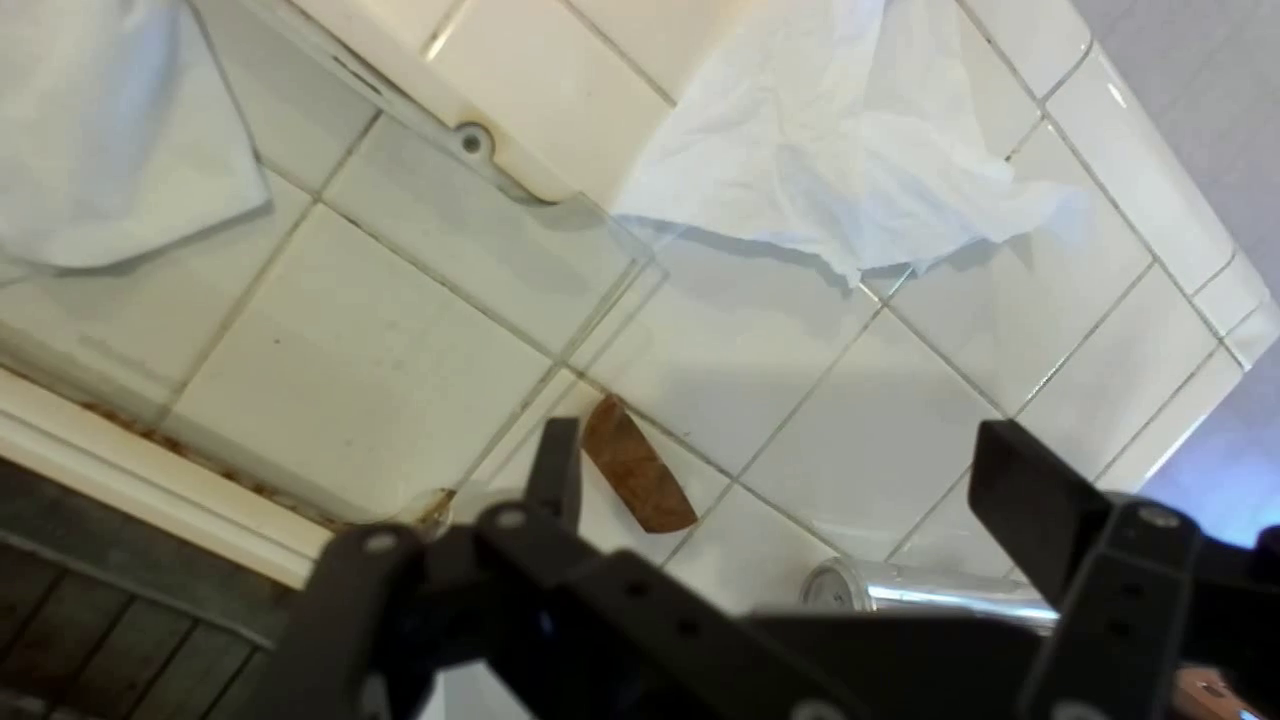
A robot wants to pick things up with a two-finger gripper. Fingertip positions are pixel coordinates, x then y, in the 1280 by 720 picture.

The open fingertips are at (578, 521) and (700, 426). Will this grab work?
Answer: Yes

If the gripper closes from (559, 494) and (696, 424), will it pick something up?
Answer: Yes

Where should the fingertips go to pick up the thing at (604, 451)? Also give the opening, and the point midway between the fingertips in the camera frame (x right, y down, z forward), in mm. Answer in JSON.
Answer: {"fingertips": [[591, 496], [676, 437]], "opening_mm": 47, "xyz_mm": [-4, 49, 337]}

